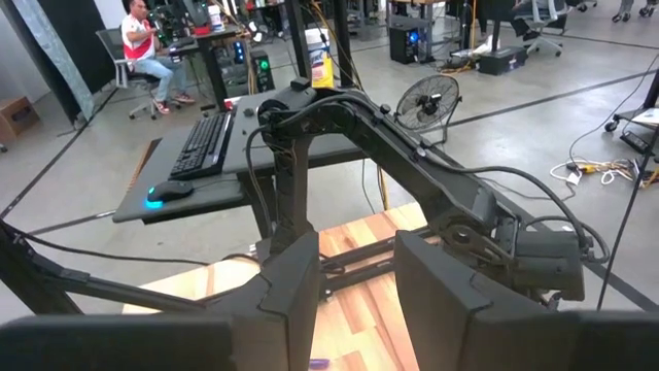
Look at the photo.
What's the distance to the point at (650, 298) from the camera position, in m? 1.48 meters
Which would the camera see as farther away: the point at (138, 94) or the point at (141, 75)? the point at (138, 94)
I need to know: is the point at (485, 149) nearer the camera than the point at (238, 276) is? no
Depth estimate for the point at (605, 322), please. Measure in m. 0.04 meters
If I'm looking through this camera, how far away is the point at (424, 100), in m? 2.86 meters
